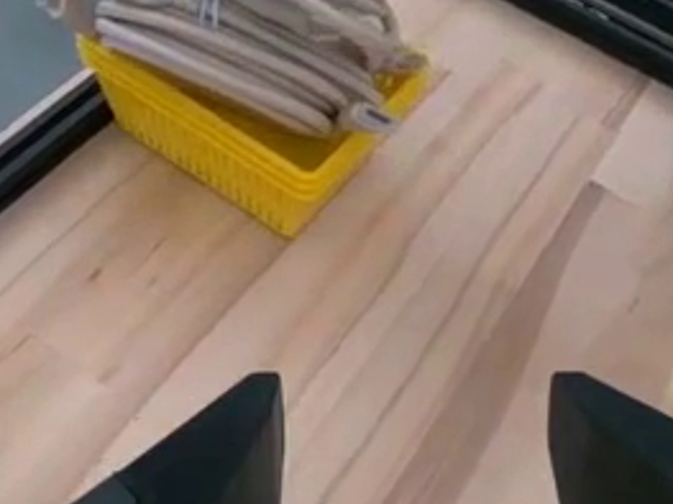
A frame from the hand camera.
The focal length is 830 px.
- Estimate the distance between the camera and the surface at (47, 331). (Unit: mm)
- approximately 405 millimeters
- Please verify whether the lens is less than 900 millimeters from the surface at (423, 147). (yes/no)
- yes
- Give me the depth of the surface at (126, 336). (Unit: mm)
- approximately 411 millimeters
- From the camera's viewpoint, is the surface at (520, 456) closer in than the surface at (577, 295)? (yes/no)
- yes
